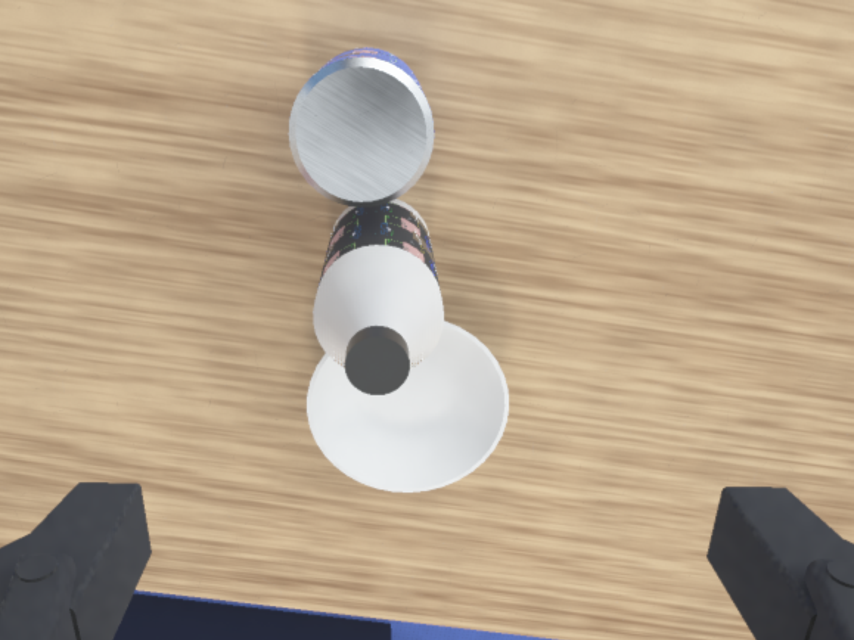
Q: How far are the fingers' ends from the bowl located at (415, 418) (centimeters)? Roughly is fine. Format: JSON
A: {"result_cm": 45}
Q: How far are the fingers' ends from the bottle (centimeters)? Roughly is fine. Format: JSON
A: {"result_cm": 25}
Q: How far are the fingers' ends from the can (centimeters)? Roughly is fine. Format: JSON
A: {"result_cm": 29}
